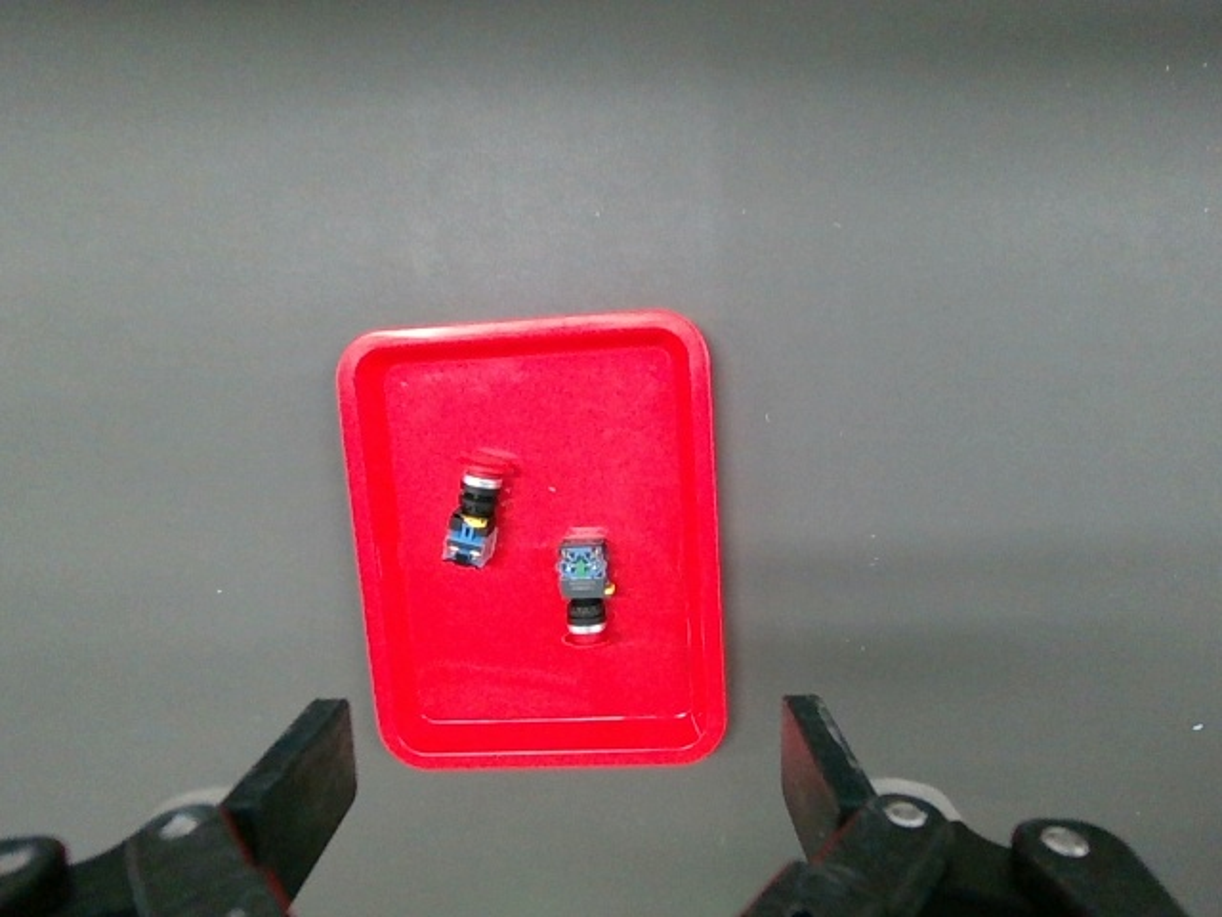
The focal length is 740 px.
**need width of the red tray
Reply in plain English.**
Width-wise, the red tray comes in at 26.7 cm.

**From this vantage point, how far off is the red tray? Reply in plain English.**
The z-distance from the camera to the red tray is 54.5 cm.

